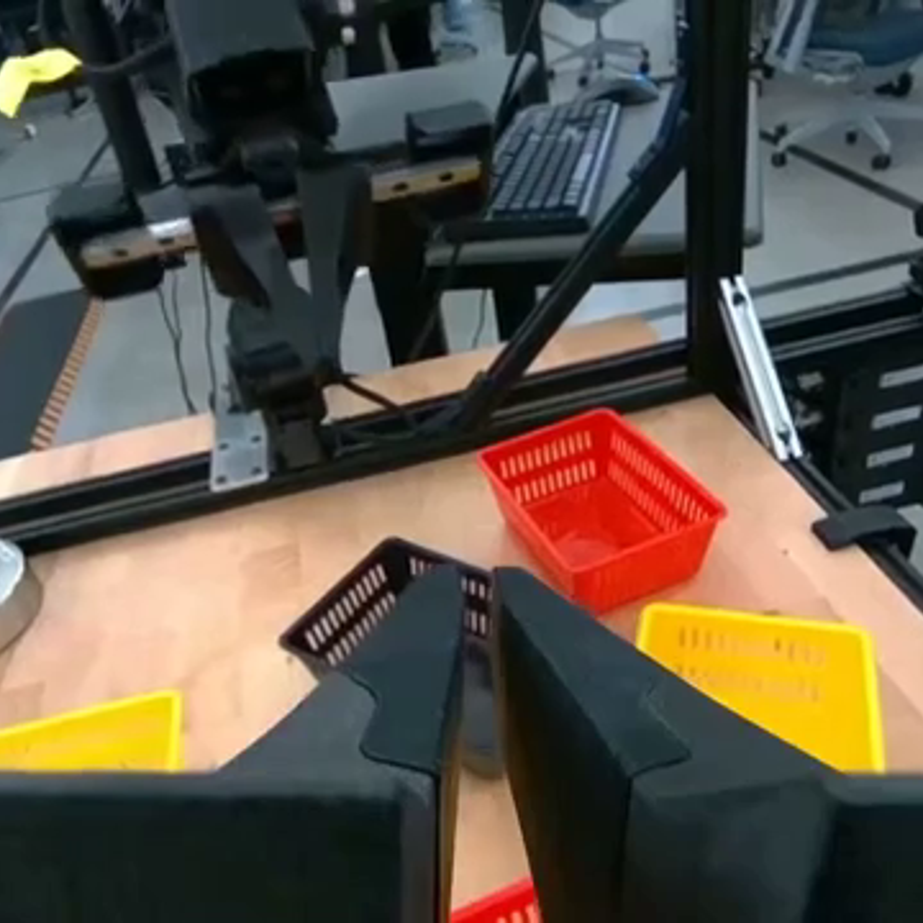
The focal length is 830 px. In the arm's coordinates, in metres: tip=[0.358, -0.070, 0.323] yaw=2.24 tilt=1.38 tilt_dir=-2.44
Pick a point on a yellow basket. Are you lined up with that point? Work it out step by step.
Yellow basket: at (785, 667)
Spot straight below the gripper: below the image
Offset right in the image ≈ 0.147 m
Offset up in the image ≈ 0.238 m
Image right, in the arm's axes = (cos(yaw), sin(yaw)) = (cos(2.24), sin(2.24)) = (-0.620, 0.784)
Image up, in the arm's axes = (-sin(yaw), cos(yaw)) = (-0.784, -0.620)
Move = offset right · image right + offset up · image up = 0.147 · (-0.620, 0.784) + 0.238 · (-0.784, -0.620) = (-0.278, -0.032) m
Goal = tip + move = (0.358, -0.070) + (-0.278, -0.032) = (0.080, -0.102) m
Distance to move = √((-0.278)² + (-0.032)²) = 0.280 m
Lined up (within 0.02 m)? 0.280 ≥ 0.02, so no
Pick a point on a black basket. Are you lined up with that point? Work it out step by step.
Black basket: at (329, 629)
Spot straight below the gripper: below the image
Offset right in the image ≈ -0.104 m
Offset up in the image ≈ 0.310 m
Image right, in the arm's axes = (cos(yaw), sin(yaw)) = (cos(2.24), sin(2.24)) = (-0.620, 0.784)
Image up, in the arm's axes = (-sin(yaw), cos(yaw)) = (-0.784, -0.620)
Move = offset right · image right + offset up · image up = -0.104 · (-0.620, 0.784) + 0.310 · (-0.784, -0.620) = (-0.179, -0.274) m
Goal = tip + move = (0.358, -0.070) + (-0.179, -0.274) = (0.179, -0.344) m
Distance to move = √((-0.179)² + (-0.274)²) = 0.327 m
Lined up (within 0.02 m)? 0.327 ≥ 0.02, so no
